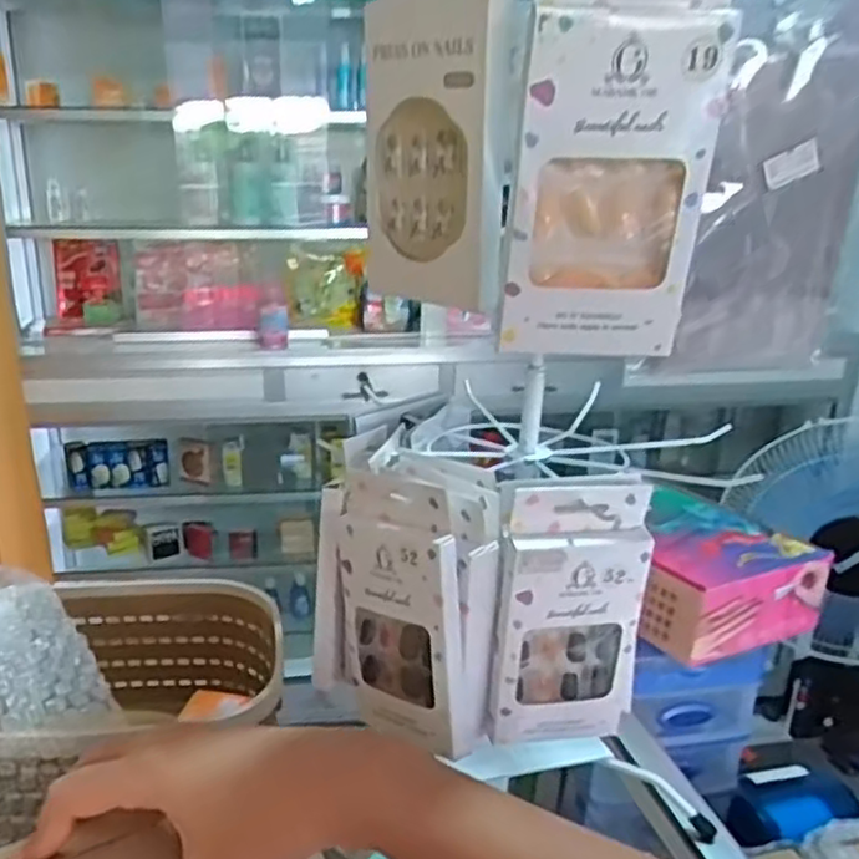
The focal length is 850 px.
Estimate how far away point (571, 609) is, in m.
0.42
